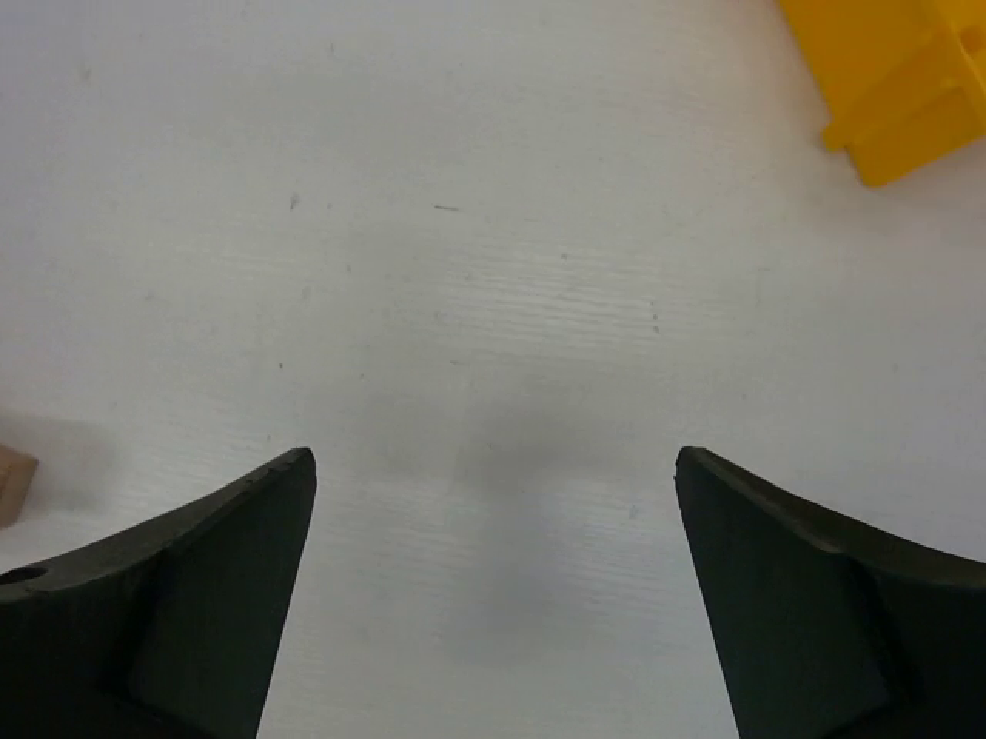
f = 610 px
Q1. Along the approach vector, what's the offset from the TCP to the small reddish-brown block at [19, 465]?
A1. 0.044 metres.

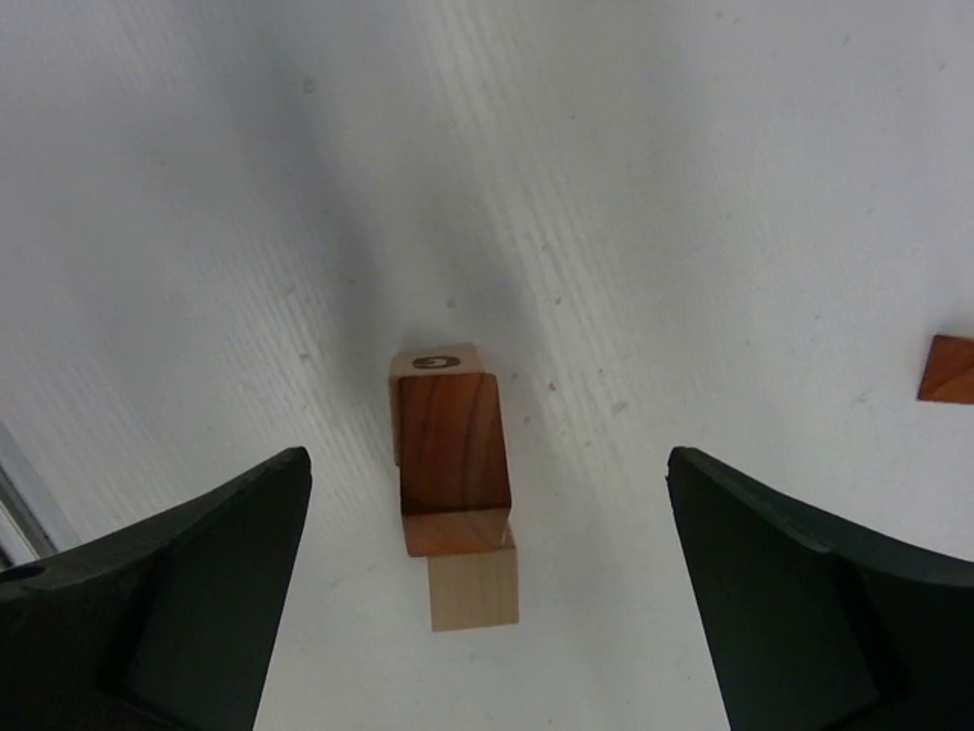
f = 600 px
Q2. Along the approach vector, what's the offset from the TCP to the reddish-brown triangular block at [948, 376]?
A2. 0.075 metres.

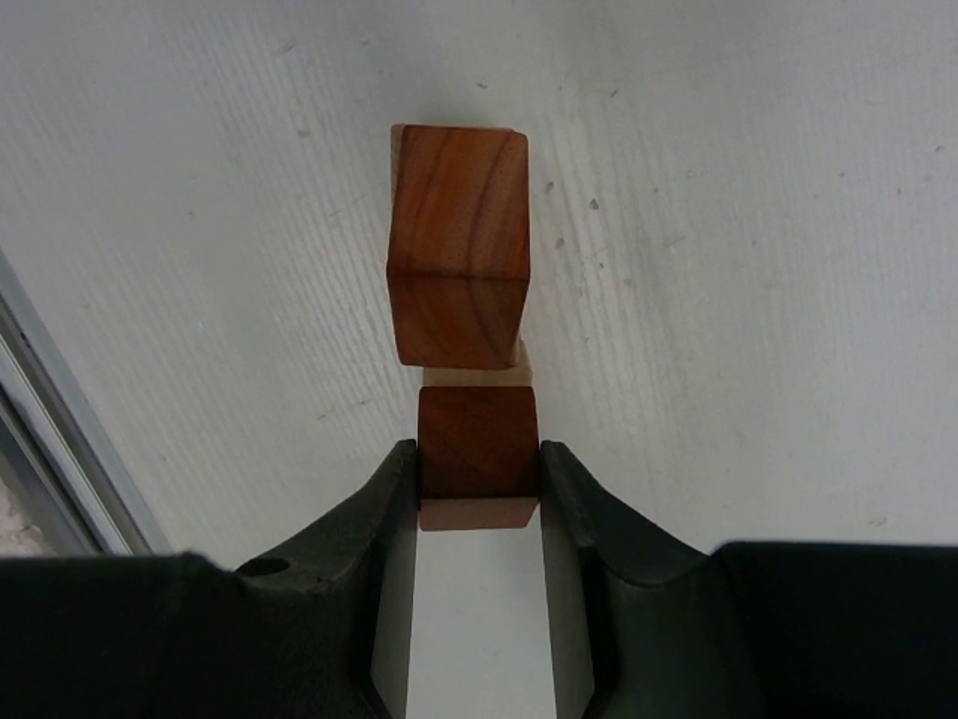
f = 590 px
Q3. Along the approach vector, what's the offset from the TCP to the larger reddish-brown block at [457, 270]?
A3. 0.020 metres.

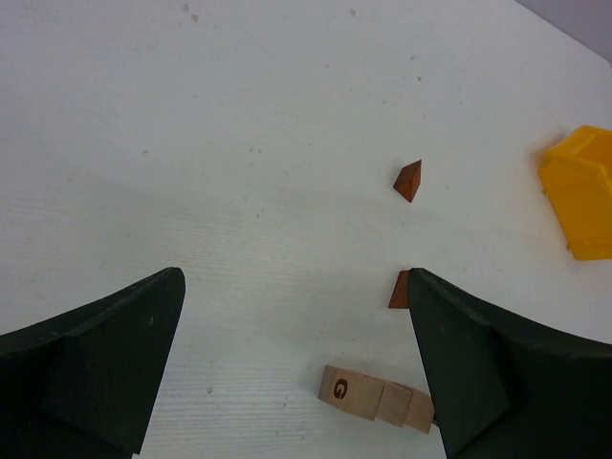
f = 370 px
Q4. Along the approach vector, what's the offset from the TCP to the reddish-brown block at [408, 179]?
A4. 0.231 metres.

